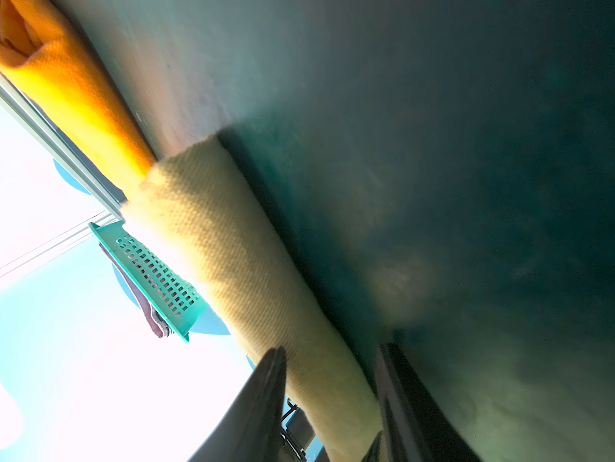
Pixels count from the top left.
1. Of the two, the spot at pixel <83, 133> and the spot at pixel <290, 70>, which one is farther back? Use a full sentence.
Of the spot at pixel <83, 133> and the spot at pixel <290, 70>, the one sitting further away is the spot at pixel <83, 133>.
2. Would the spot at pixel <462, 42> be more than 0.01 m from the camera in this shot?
yes
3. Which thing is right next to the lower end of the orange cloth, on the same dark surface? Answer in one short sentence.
A folded tan cloth is right next to the lower end of the orange cloth.
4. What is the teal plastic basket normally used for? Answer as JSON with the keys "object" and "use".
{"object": "teal plastic basket", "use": "holding and carrying things"}
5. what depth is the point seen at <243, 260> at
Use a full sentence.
The distance from the camera to the point seen at <243, 260> is 0.099 m.
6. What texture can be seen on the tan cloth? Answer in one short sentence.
The tan cloth has a fine ribbed texture.
